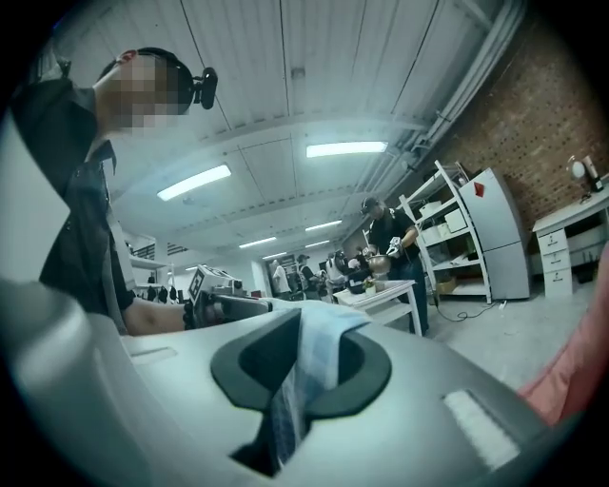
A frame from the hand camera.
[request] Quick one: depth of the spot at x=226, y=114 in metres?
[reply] Around 1.16m.
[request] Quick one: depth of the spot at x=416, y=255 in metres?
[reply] Around 1.34m.
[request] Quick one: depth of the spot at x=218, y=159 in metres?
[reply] Around 1.69m.
